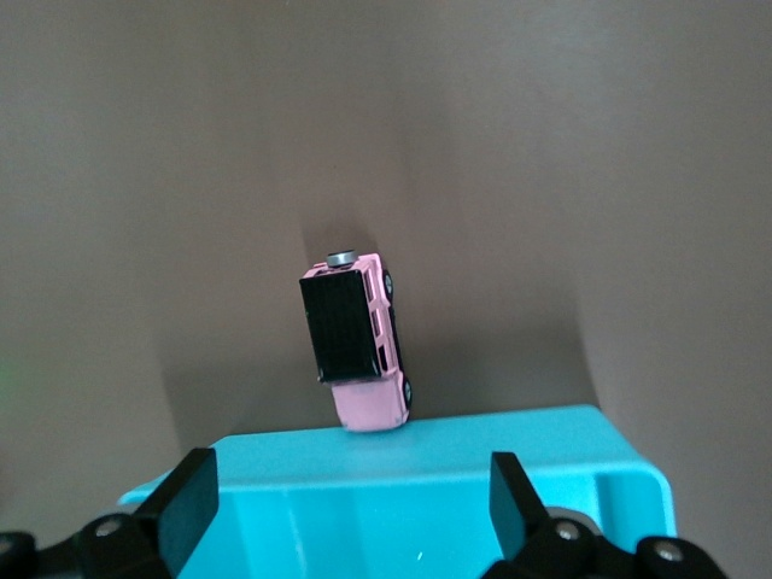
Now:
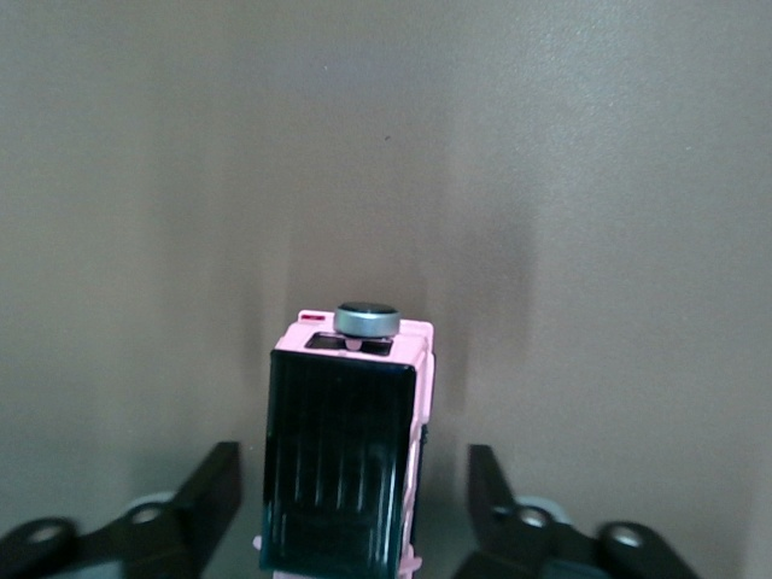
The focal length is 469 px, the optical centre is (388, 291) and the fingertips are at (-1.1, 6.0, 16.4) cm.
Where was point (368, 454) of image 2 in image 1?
[351, 314]
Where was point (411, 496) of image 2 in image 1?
[386, 336]
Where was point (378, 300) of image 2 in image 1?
[347, 248]
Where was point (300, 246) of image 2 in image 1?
[307, 234]
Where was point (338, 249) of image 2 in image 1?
[325, 230]
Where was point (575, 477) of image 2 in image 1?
[476, 315]
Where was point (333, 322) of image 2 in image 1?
[327, 264]
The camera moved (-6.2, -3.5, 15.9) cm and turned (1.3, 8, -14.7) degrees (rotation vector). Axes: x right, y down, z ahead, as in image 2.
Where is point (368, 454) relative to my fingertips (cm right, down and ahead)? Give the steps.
Match in image 1: (351, 314)
Lens distortion: small
Without the rotation = (351, 314) rotated by (-1.3, -8, 14.7) degrees = (278, 306)
Disparity in y = 306 - 454 = -148 px
Pixels from centre = 306 - 291 = 15 px
Depth = (focal length · move down - pixels from centre · move ahead) / disparity = (469 · (-3.5) - 15 · 15.9) / (-148) = (-1641.5 - 238.5) / (-148) = -1880 / (-148) = 12.7 cm
Right of the camera = (x - centre x) · depth / focal length = (368 - 388) · 12.7 / 469 = -0.5 cm
Down from the camera = (y - centre y) · depth / focal length = (454 - 291) · 12.7 / 469 = 4.4 cm
Offset = (right, down, depth) - fingertips = (-0.5, 4.4, 12.7) - (-1.1, 6.0, 16.4) = (0.6, -1.6, -3.7) cm
Would the fingertips close on that exact spot? no
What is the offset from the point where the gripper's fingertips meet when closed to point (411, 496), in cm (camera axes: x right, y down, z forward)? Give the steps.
Match in image 1: (386, 336)
Lens distortion: small
Without the rotation = (386, 336) rotated by (-1.3, -8, 14.7) degrees = (308, 337)
Disparity in y = 337 - 496 = -159 px
Pixels from centre = 337 - 291 = 46 px
Depth = (focal length · move down - pixels from centre · move ahead) / disparity = (469 · (-3.5) - 46 · 15.9) / (-159) = (-1641.5 - 731.4) / (-159) = -2372.9 / (-159) = 14.9 cm
Right of the camera = (x - centre x) · depth / focal length = (411 - 388) · 14.9 / 469 = 0.7 cm
Down from the camera = (y - centre y) · depth / focal length = (496 - 291) · 14.9 / 469 = 6.5 cm
Offset = (right, down, depth) - fingertips = (0.7, 6.5, 14.9) - (-1.1, 6.0, 16.4) = (1.8, 0.5, -1.5) cm
Would the fingertips close on that exact spot? yes
